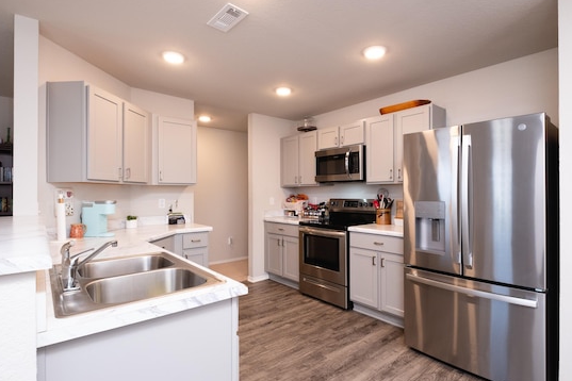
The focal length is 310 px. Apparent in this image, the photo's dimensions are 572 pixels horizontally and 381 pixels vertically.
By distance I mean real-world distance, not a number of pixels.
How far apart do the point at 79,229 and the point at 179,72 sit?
1.68 metres

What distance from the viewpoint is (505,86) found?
2.79 metres

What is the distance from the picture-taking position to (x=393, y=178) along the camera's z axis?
3.28 m

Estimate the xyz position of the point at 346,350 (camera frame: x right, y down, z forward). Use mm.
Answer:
(489, 1294, 2444)

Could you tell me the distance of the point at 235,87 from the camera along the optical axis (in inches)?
136

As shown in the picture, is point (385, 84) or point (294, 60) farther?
point (385, 84)

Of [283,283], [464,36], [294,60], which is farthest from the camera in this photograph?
[283,283]

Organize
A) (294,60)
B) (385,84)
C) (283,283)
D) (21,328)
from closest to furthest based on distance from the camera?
(21,328) → (294,60) → (385,84) → (283,283)

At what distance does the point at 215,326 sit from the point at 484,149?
194 centimetres

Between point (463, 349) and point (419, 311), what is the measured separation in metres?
0.38

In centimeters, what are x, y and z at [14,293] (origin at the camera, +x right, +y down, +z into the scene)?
(-62, 23, 71)

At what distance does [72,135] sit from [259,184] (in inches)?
95.2

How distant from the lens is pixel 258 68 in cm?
297

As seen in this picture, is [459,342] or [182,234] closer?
[459,342]

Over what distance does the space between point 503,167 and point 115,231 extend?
333 centimetres

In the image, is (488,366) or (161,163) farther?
(161,163)

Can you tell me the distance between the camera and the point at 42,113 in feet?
7.82

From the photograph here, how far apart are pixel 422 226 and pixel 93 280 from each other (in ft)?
6.97

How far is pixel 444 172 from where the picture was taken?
2.20 meters

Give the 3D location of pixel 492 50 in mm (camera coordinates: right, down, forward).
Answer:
(1694, -1143, 2578)

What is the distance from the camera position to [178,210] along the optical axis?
390cm

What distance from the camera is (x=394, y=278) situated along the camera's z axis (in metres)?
2.85

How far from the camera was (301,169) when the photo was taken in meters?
4.34
